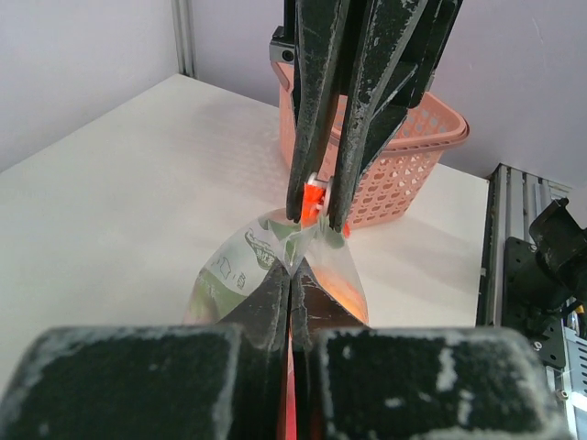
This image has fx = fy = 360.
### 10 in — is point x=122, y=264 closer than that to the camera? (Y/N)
N

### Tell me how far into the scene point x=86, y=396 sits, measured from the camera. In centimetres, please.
3.0 cm

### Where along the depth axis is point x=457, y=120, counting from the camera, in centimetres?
45.6 cm

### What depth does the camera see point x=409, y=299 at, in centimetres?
46.4 cm

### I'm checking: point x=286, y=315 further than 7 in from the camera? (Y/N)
N

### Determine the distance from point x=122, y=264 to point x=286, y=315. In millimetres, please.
421 mm

